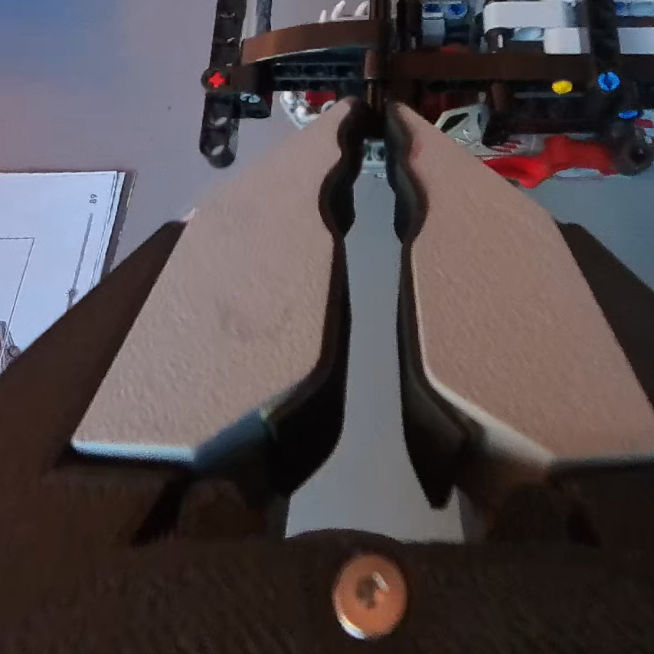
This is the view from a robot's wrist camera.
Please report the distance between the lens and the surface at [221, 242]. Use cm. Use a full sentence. The distance from the camera to the surface at [221, 242] is 9.3 cm.
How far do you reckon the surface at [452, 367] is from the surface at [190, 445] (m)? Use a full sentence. The surface at [452, 367] and the surface at [190, 445] are 0.030 m apart.
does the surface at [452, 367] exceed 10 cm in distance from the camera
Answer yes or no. No
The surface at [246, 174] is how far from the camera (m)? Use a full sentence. In camera coordinates, the surface at [246, 174] has a depth of 0.104 m.
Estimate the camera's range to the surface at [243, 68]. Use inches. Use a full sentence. From the lens, the surface at [243, 68] is about 5.7 in away.
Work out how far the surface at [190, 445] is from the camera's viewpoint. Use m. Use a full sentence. The surface at [190, 445] lies at roughly 0.072 m from the camera.
